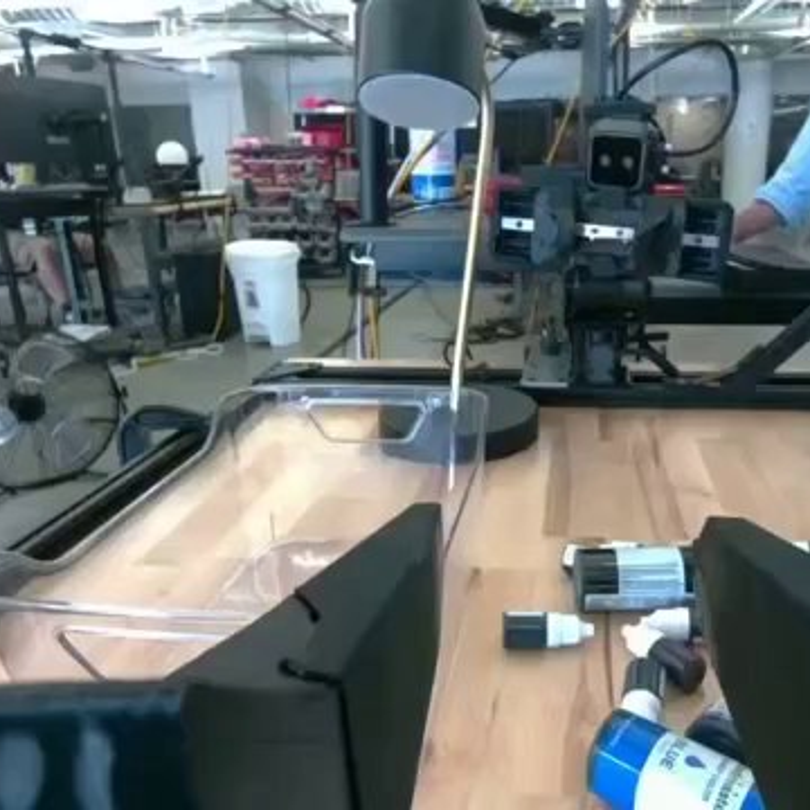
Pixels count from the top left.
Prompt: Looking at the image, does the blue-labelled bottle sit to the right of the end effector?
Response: Yep.

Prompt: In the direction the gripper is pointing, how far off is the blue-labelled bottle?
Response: About 0.104 m.

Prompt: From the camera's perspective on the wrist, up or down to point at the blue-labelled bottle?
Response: Down.

